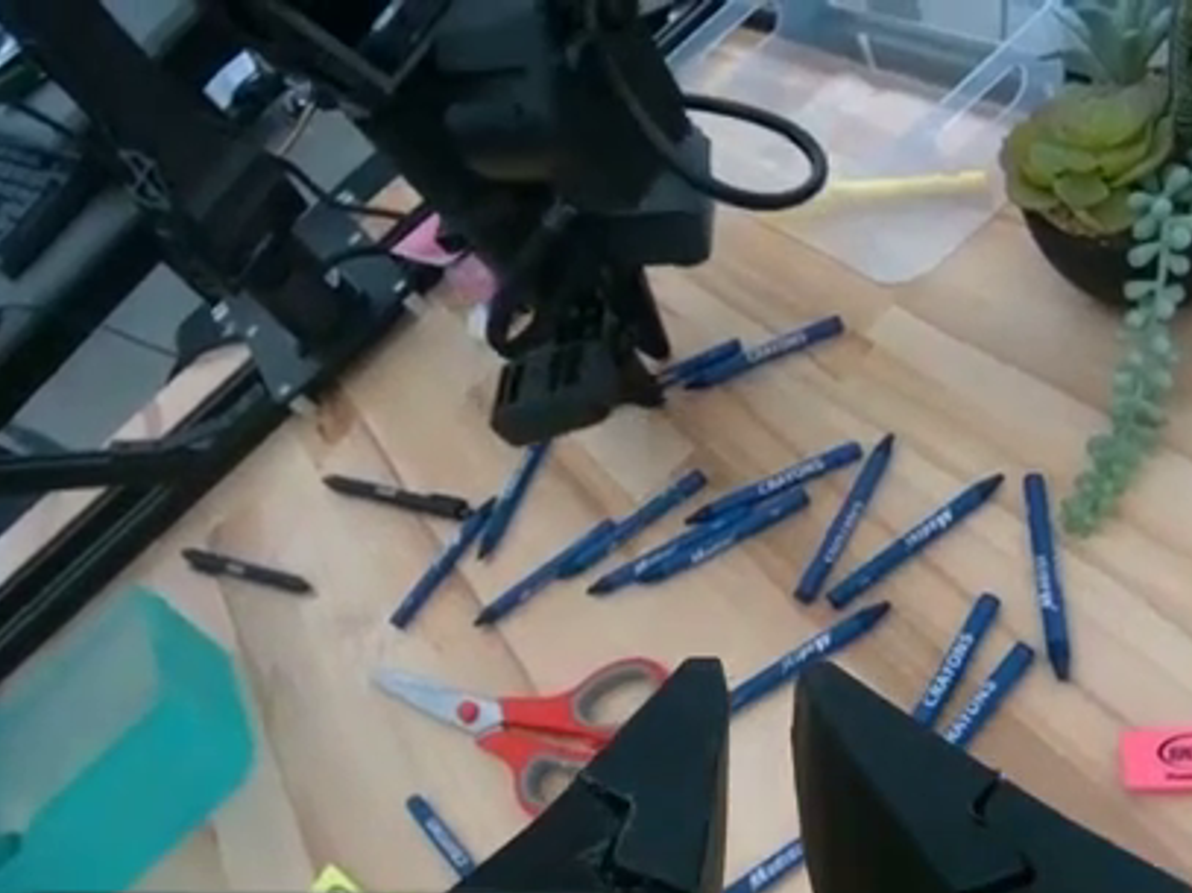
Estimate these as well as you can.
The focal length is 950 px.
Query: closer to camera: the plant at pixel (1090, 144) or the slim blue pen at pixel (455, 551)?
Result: plant
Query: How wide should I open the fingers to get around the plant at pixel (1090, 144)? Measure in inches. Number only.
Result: 2.3
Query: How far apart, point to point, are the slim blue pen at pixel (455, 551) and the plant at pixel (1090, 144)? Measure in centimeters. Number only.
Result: 35.5
